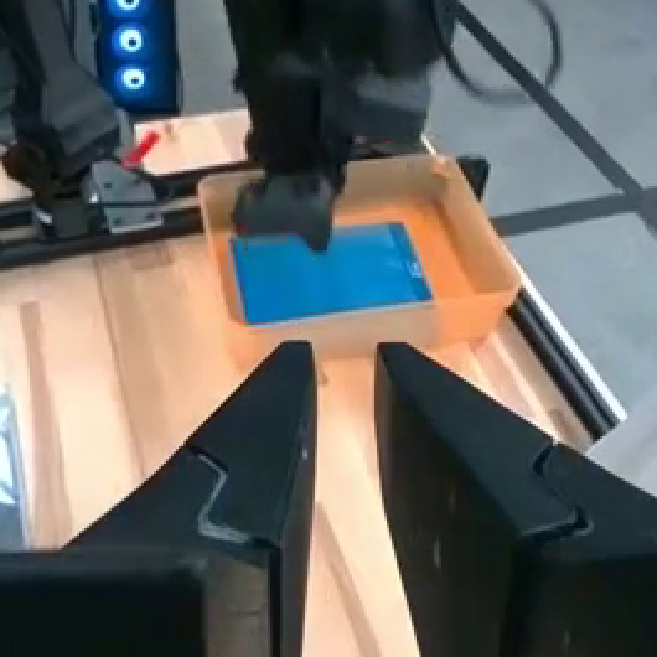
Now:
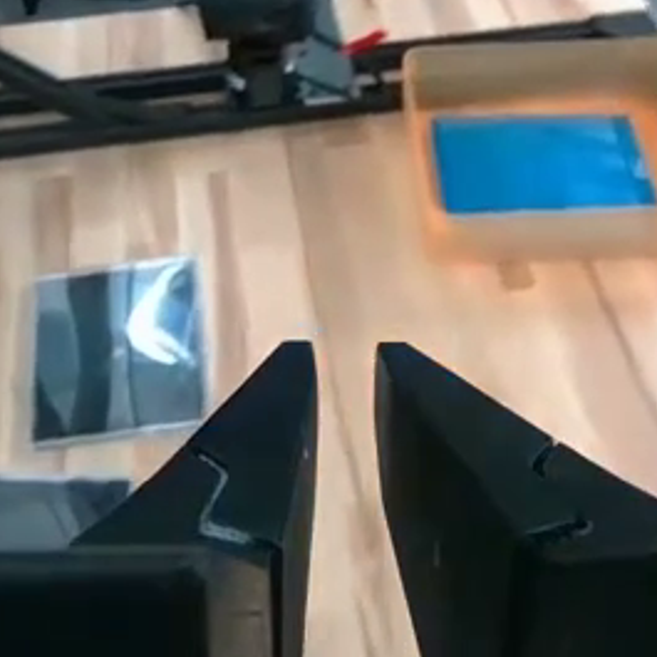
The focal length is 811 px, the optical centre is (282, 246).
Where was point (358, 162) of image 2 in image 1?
[163, 283]
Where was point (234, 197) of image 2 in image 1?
[46, 325]
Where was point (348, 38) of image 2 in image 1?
[150, 168]
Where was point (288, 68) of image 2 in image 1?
[92, 200]
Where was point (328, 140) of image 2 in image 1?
[134, 264]
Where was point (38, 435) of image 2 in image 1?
out of view
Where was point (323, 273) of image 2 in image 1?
[135, 392]
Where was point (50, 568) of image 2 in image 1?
on the gripper
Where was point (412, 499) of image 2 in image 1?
on the gripper
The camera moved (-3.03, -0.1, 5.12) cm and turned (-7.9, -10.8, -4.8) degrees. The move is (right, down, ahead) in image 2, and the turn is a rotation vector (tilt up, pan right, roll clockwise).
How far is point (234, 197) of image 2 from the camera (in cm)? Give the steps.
Match in image 1: (46, 325)
Lens distortion: small
Without the rotation = (46, 325) rotated by (7.9, 10.8, 4.8) degrees = (204, 199)
Shift in x = 204 - 234 = -30 px
Pixels from centre = 204 - 282 = -78 px
Depth = (focal length * move right - pixels from centre * move ahead) / shift = (811 * (-3.03) - (-78) * 5.12) / (-30) = (-2457.33 - (-399.36)) / (-30) = -2057.97 / (-30) = 68.6 cm
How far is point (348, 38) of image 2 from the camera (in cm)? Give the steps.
Match in image 1: (150, 168)
Lens distortion: small
Without the rotation = (150, 168) rotated by (7.9, 10.8, 4.8) degrees = (315, 50)
Shift in x = 315 - 348 = -33 px
Pixels from centre = 315 - 282 = 33 px
Depth = (focal length * move right - pixels from centre * move ahead) / shift = (811 * (-3.03) - 33 * 5.12) / (-33) = (-2457.33 - 168.96) / (-33) = -2626.29 / (-33) = 79.6 cm
